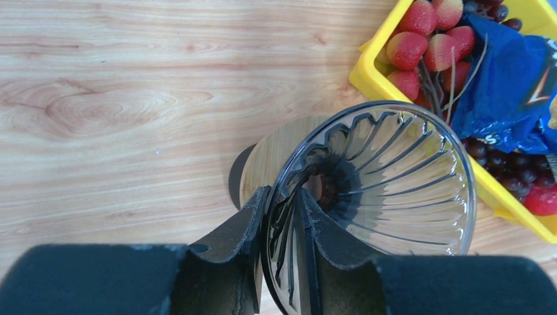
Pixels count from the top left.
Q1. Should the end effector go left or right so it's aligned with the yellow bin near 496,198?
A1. right

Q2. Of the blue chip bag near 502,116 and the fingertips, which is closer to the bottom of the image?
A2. The fingertips.

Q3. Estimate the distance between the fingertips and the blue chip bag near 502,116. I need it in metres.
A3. 0.260

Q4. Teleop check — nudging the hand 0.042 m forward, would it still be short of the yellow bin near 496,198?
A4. Yes.

